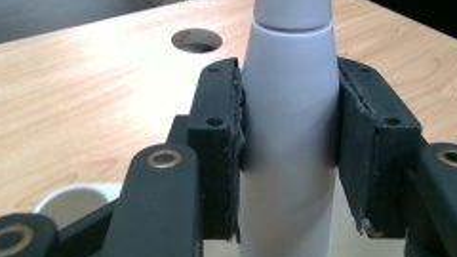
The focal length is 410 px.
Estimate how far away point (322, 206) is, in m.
0.10
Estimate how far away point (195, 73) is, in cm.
35.6
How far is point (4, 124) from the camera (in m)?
0.28
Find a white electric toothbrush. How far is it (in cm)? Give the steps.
Pixel: (290, 65)
Endpoints: (244, 69), (336, 71)
Apparent size = √((336 − 244)² + (71 − 69)²) = 92 px
Physical size ≈ 2.0 cm
Distance = focal length × physical size ÷ apparent size = 410 × 2.0 ÷ 92 = 8.9 cm
